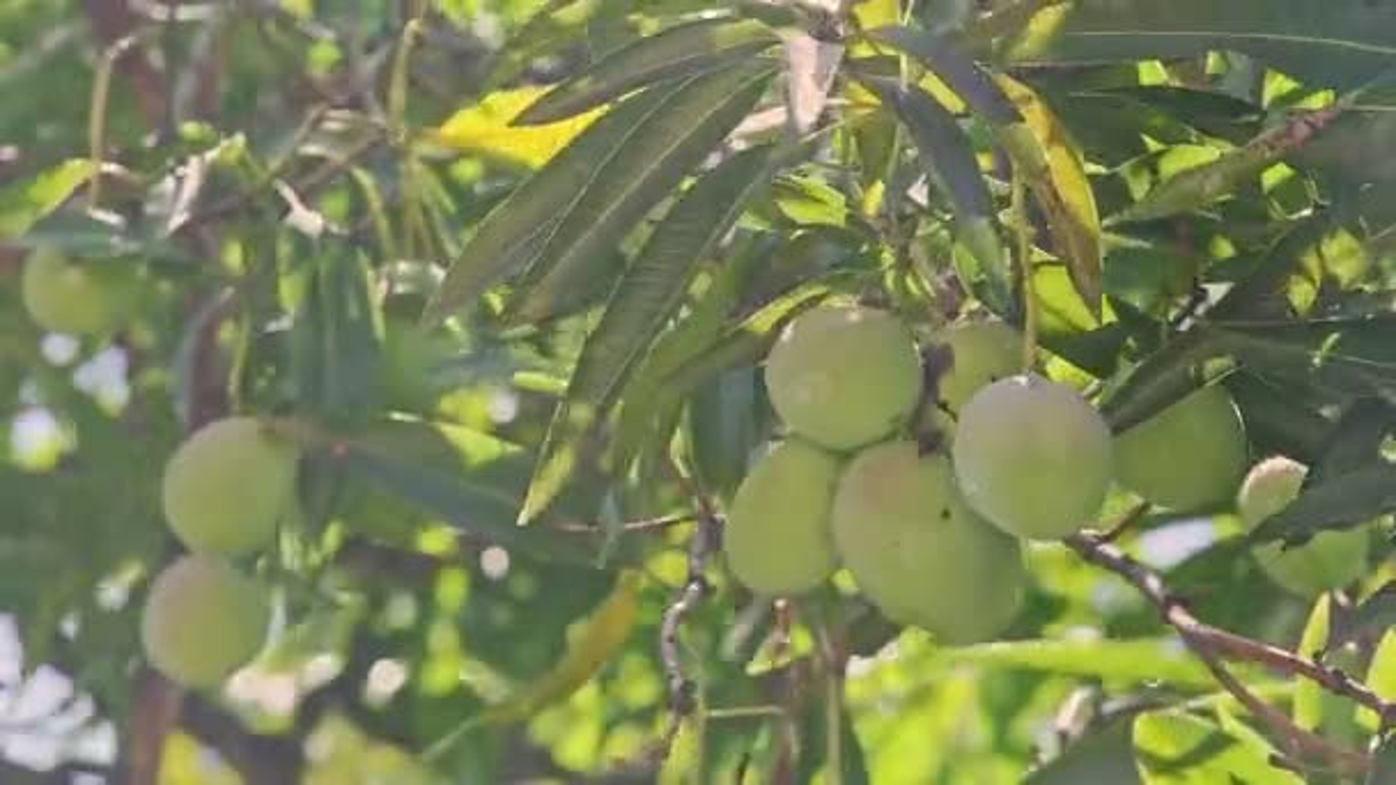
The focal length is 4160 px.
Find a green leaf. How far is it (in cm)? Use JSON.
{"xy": [644, 313], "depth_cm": 145.3}
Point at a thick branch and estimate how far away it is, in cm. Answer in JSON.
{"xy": [1241, 650], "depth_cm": 174.9}
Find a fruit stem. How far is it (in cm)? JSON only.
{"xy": [1025, 274], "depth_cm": 146.9}
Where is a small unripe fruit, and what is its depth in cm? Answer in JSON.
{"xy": [924, 547], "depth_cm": 150.9}
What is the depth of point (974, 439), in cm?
145.8
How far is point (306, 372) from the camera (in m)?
2.074
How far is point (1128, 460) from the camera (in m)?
1.581
